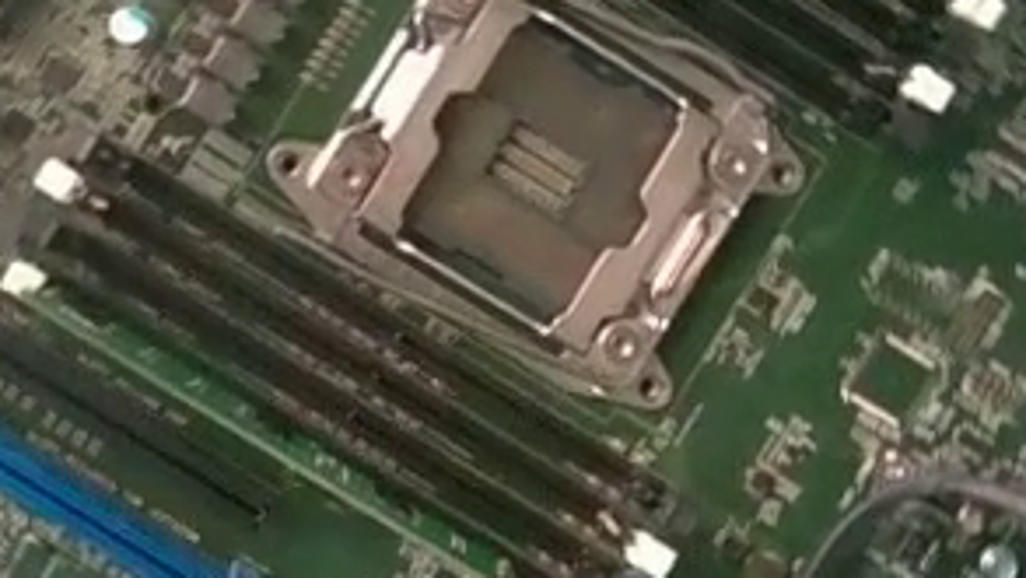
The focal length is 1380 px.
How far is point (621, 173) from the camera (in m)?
0.304
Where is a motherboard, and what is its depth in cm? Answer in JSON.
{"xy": [414, 166], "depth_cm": 29.8}
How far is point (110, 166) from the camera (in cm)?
30.0
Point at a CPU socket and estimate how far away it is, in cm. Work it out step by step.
Pixel: (544, 173)
Edge pixels: (372, 74), (708, 261)
Apparent size = √((708 - 372)² + (261 - 74)²) = 385 px
True size ≈ 8.4 cm
Distance from the camera = focal length × true size / apparent size = 1380 × 8.4 / 385 = 30.1 cm
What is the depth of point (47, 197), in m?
0.305
